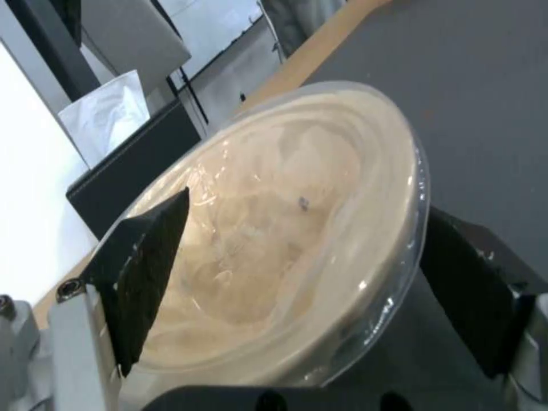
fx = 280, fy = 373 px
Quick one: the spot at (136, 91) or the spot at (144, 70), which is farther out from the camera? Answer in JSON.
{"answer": "spot at (144, 70)"}

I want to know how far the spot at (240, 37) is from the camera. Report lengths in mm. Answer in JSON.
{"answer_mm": 3016}

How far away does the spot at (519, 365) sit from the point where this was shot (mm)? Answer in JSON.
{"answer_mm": 75}

